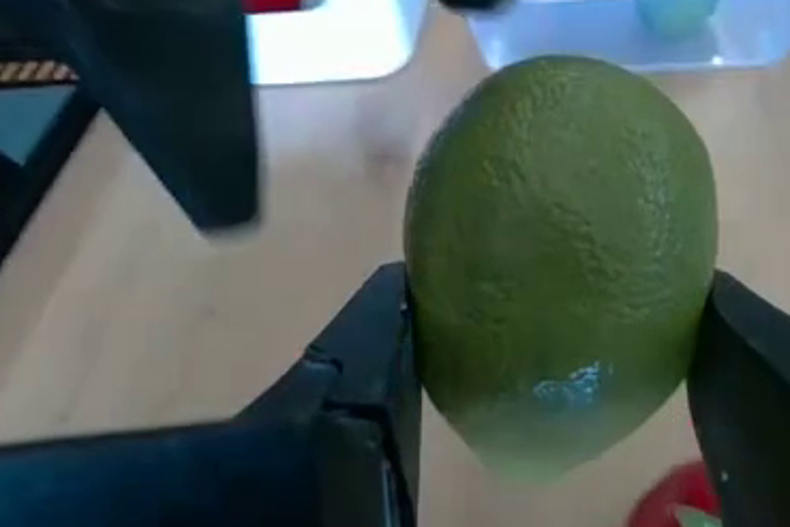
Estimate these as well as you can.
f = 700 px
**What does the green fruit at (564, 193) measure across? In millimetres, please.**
41 mm

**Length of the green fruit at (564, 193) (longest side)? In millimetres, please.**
60 mm

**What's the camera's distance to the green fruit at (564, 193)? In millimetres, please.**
87 mm

